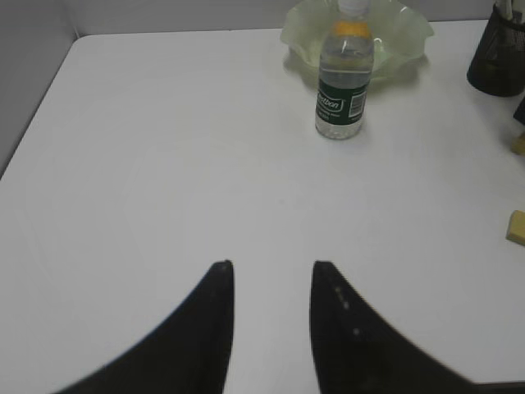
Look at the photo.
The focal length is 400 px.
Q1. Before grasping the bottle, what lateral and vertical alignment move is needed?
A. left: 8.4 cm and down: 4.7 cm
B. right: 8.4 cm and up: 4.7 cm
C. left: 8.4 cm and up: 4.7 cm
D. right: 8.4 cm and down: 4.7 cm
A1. B

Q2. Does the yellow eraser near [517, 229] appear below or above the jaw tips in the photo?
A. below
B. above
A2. B

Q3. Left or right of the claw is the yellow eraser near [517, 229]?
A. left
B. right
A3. B

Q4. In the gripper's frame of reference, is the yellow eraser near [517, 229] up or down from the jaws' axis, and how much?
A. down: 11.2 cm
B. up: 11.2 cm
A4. A

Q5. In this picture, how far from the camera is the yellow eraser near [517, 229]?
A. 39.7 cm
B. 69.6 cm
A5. A

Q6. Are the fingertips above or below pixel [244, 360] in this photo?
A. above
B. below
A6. A

